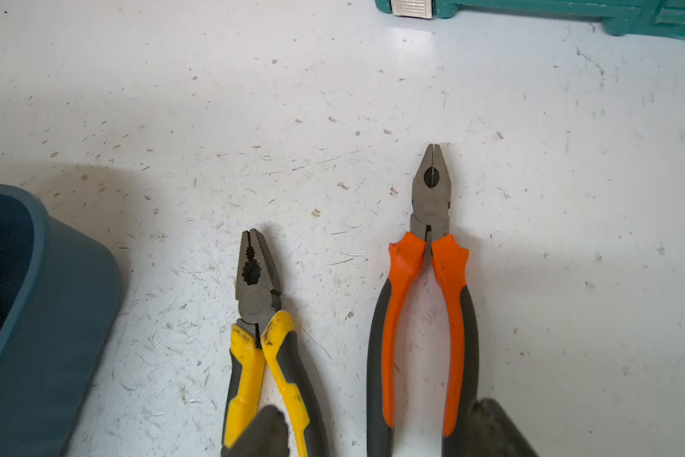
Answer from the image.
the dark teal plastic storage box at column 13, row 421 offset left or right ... 17.4 cm left
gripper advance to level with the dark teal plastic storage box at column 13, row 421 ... 4.6 cm
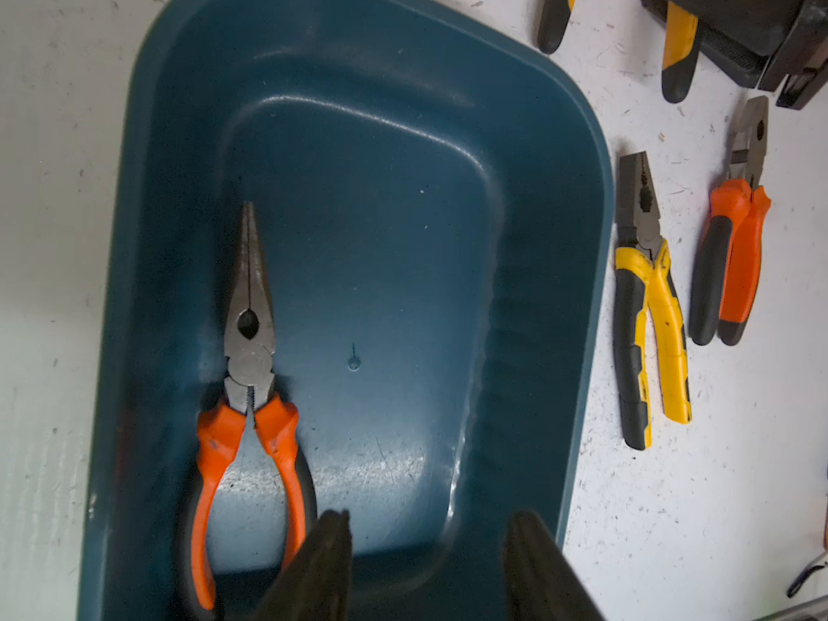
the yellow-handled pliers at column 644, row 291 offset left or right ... 13.1 cm right
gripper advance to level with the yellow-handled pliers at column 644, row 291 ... 16.4 cm
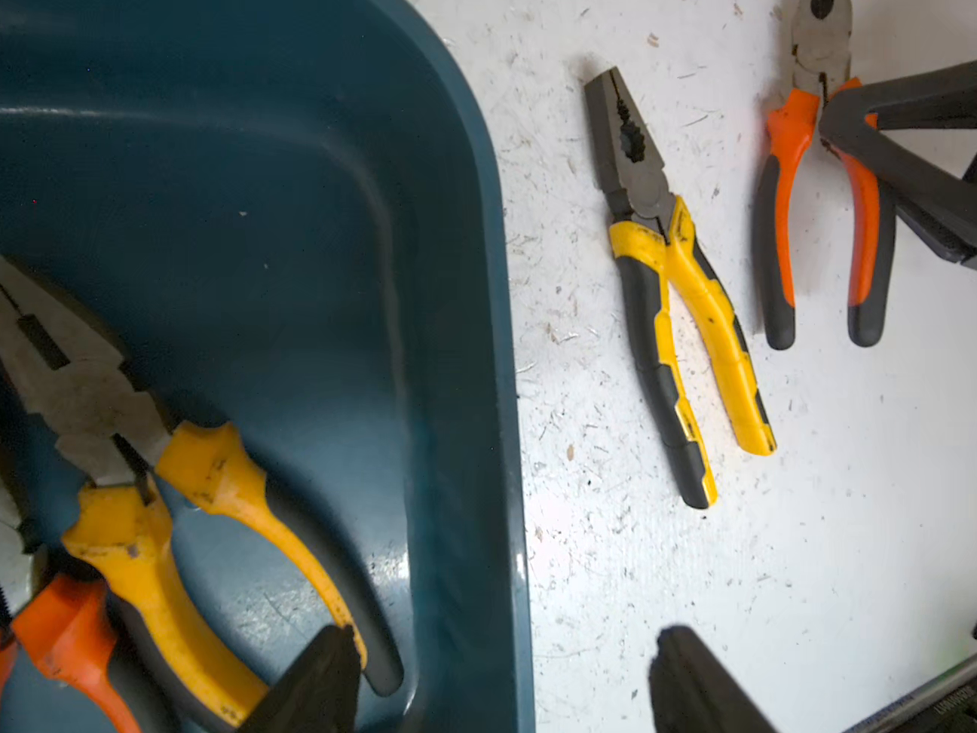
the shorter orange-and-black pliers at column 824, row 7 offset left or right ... 14.4 cm right
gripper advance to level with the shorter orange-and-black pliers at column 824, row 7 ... 21.1 cm
